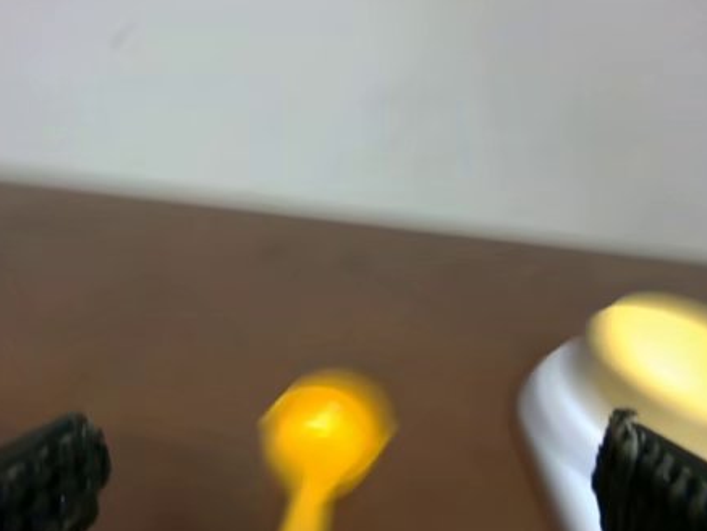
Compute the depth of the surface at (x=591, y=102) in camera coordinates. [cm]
Close to 58.0 centimeters.
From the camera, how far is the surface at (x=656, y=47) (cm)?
The surface at (x=656, y=47) sits about 55.9 centimeters away.
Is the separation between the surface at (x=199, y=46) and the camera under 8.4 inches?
no
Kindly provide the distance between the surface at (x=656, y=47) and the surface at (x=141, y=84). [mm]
548 millimeters or so.
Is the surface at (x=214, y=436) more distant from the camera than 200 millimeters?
yes
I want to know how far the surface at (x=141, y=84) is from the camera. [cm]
It's about 54.1 centimeters away.
